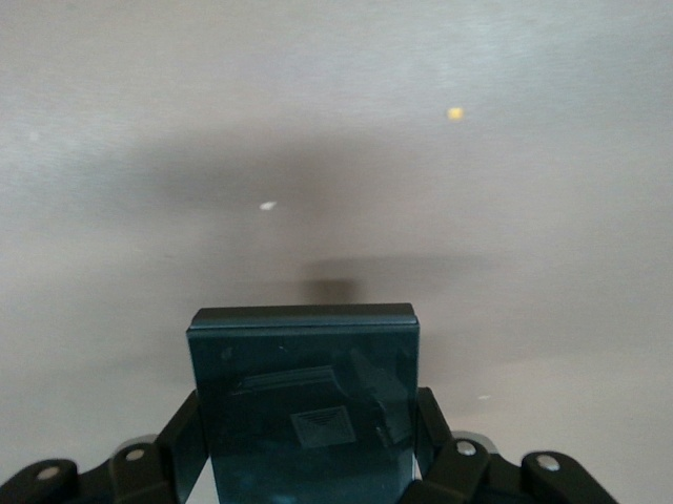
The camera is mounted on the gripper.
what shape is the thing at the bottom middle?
roughly rectangular

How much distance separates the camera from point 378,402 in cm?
13.1

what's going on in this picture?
a dark, glossy block sits between black gripper arms, over a shiny grey surface with a few tiny specks on it.

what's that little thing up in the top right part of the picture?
it's a tiny yellow speck on the surface.

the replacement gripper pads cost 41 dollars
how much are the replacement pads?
41 dollars

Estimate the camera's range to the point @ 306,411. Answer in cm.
13.1

